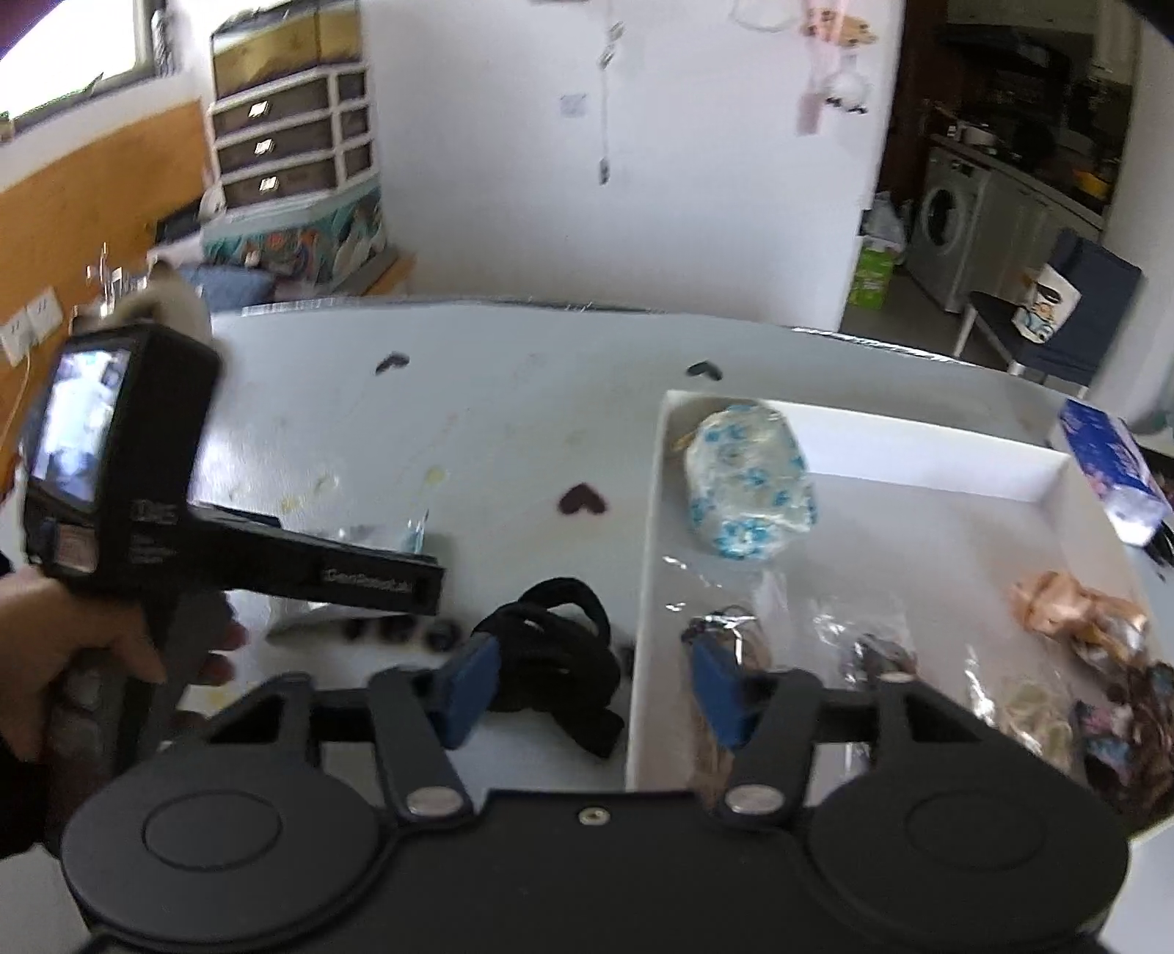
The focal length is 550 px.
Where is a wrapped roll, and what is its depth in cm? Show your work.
Pixel: (747, 484)
Edge pixels: (725, 409), (767, 560)
Span in the image = sqrt((767 - 725)^2 + (560 - 409)^2) = 157 px
Actual span: about 8.5 cm
Distance = focal length * actual span / span in the image = 550 * 8.5 / 157 = 29.8 cm
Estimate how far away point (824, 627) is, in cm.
26.2
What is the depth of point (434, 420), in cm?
37.9
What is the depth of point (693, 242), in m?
1.17
